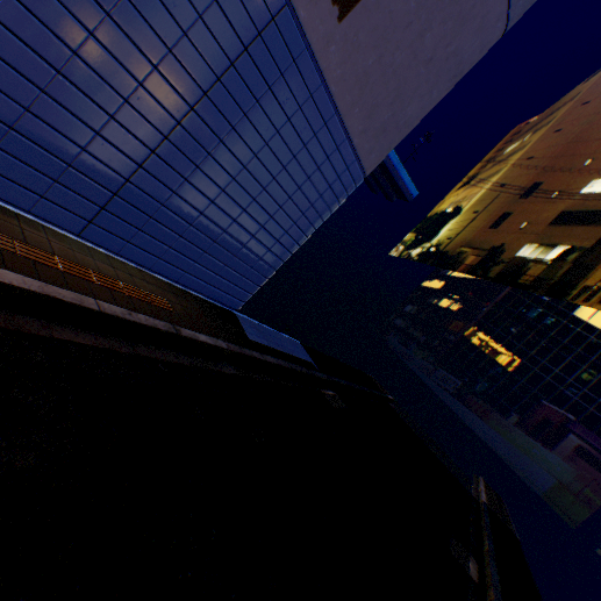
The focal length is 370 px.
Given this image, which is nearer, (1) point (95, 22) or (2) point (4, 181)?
(1) point (95, 22)

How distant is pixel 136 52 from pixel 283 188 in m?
3.56

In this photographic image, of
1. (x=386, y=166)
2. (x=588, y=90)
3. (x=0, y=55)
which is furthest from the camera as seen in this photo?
(x=386, y=166)

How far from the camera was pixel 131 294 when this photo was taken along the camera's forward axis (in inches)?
207

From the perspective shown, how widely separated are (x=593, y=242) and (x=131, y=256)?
26.7 meters

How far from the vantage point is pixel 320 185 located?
7910 mm

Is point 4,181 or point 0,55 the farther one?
point 4,181

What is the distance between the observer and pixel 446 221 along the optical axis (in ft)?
143

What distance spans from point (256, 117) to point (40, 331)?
14.3 ft

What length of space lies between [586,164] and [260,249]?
33.3 metres

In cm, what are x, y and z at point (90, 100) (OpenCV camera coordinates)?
(-255, -242, 422)

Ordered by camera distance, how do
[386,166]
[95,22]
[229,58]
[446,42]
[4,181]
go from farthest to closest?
[386,166]
[446,42]
[229,58]
[4,181]
[95,22]

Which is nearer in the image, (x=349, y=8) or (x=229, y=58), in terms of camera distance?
(x=229, y=58)

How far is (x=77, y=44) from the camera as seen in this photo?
3788 millimetres

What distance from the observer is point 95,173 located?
4.84m

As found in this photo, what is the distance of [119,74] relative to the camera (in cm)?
423

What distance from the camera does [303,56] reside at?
18.4ft

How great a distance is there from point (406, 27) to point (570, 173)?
31.8 m

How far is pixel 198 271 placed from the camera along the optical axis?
736 cm

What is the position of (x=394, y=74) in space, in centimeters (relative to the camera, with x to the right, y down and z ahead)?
(182, -443, 711)

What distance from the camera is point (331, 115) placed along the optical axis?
678 centimetres

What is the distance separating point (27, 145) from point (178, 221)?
2.42 metres

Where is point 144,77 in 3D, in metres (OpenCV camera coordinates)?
(-1.97, -2.81, 4.41)
